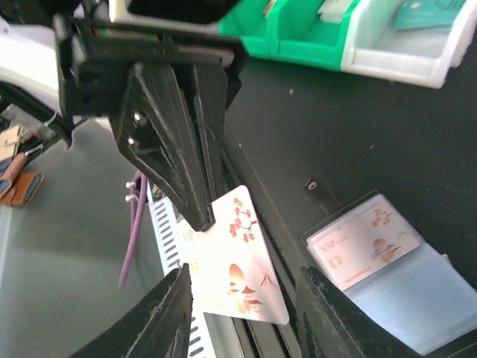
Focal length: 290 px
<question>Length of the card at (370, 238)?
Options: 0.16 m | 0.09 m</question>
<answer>0.09 m</answer>
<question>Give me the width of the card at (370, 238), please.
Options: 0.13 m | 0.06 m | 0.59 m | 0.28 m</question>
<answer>0.06 m</answer>
